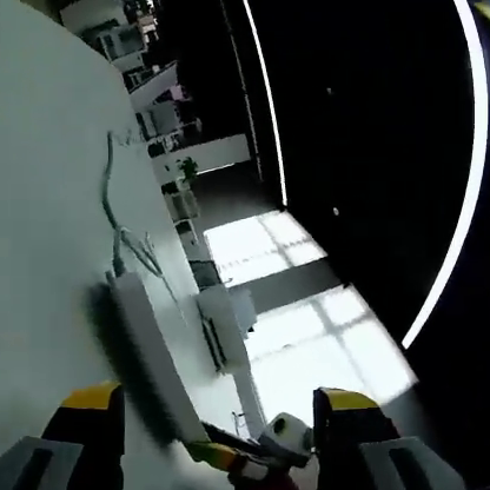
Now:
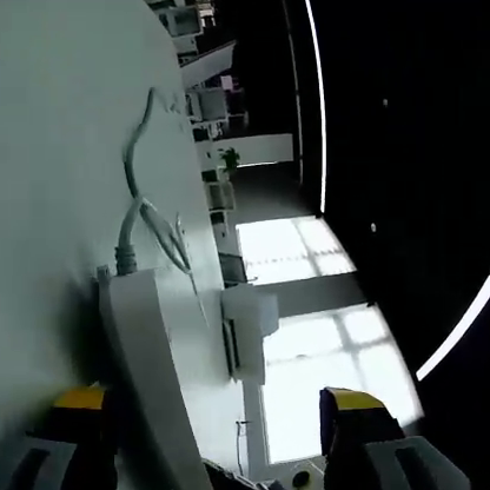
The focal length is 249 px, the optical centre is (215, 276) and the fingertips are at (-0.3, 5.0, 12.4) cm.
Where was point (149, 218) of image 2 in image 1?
[126, 239]
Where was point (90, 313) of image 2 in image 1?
[103, 309]
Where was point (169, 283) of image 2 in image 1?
[151, 286]
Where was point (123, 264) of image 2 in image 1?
[118, 269]
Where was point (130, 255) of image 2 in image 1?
[121, 263]
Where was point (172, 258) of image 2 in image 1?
[148, 267]
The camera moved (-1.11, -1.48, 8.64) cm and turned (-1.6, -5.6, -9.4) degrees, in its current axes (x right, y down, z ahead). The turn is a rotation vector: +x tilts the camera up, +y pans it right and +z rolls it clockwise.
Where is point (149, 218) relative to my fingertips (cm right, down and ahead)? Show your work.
In image 1: (126, 239)
Lens distortion: too large to triangulate
Estimated depth ≈ 24.9 cm
Right of the camera ≈ -6.9 cm
Down from the camera ≈ -6.1 cm
Offset = (right, down, depth) - fingertips = (-6.9, -6.1, 24.9) - (-0.3, 5.0, 12.4) = (-6.6, -11.1, 12.5) cm
Would the fingertips close on that exact spot? no
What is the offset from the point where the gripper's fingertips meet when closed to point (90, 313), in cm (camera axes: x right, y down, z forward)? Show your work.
In image 1: (103, 309)
Lens distortion: large, but it has little effect on this depth
Corrected for the turn = (103, 309) rotated by (1.6, 5.6, 9.4) degrees = (128, 285)
Shift in x = 128 - 90 = 38 px
Pixels from centre = 128 - 215 = -87 px
Depth = (focal length × move right - pixels from centre × move ahead) / shift = (249 × (-1.11) - (-87) × 8.64) / 38 = (-276.39 - (-751.68)) / 38 = 475.29 / 38 = 12.5 cm
Right of the camera ≈ -7.0 cm
Down from the camera ≈ 2.1 cm
Offset = (right, down, depth) - fingertips = (-7.0, 2.1, 12.5) - (-0.3, 5.0, 12.4) = (-6.7, -2.9, 0.1) cm
Would the fingertips close on that exact spot? no
